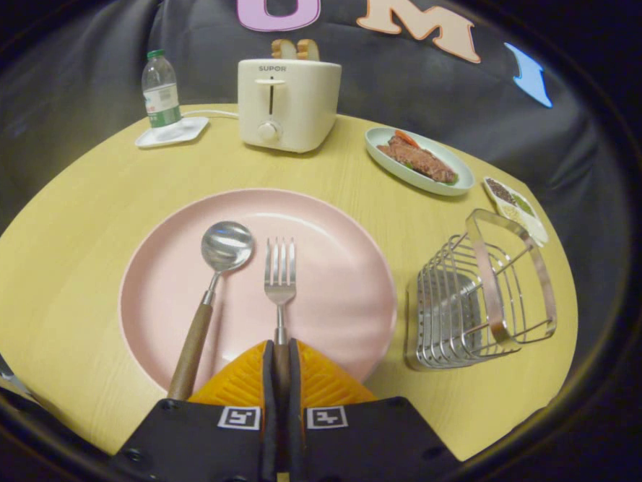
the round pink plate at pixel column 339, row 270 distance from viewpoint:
199 mm
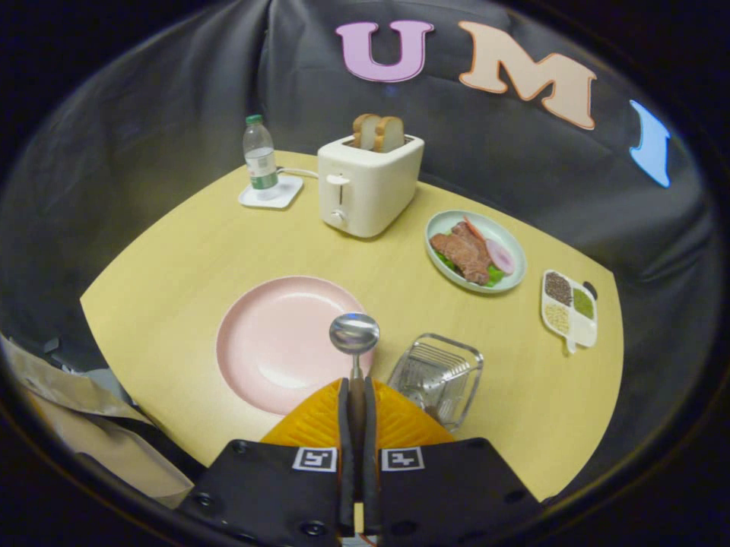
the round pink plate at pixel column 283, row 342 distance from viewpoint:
305 mm
